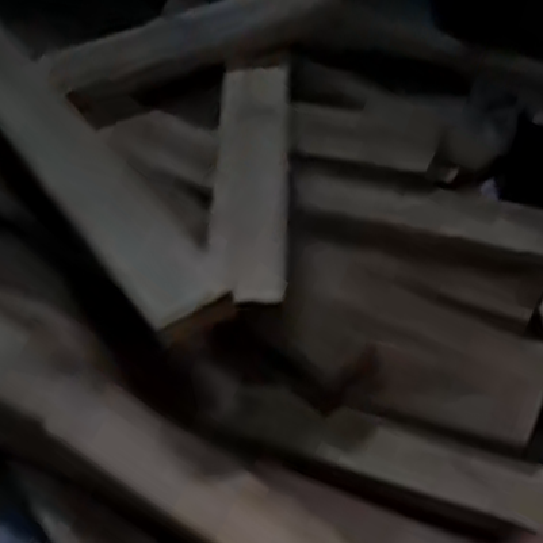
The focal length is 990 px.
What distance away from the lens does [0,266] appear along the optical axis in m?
0.72

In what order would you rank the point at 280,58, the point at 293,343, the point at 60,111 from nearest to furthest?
the point at 293,343
the point at 60,111
the point at 280,58

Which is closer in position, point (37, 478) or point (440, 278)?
point (37, 478)

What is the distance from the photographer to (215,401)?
65.2cm

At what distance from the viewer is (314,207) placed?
29.81 inches

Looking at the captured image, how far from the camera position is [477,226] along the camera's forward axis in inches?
28.75

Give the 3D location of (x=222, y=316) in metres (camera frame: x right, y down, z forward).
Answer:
(-0.029, 0.027, 0.596)

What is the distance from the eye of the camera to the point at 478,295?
0.70m

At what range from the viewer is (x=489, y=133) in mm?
1075

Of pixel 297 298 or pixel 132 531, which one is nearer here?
pixel 132 531

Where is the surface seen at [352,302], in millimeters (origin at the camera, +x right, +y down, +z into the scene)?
(57, 22, 693)

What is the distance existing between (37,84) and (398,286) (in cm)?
30.9

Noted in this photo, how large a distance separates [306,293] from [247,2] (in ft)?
1.05

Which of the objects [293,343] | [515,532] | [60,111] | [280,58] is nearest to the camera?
[515,532]

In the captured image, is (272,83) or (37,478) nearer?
(37,478)

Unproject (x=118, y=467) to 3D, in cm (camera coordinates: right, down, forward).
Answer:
(-8.9, 11.4, 57.7)

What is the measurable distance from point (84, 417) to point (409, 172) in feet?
1.02

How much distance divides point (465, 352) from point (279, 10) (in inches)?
14.65

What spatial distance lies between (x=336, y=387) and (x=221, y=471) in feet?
0.35

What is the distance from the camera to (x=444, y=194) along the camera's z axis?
74.9cm

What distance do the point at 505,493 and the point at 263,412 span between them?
165mm

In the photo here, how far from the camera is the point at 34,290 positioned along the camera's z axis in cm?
70.0

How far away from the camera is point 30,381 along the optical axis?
624mm
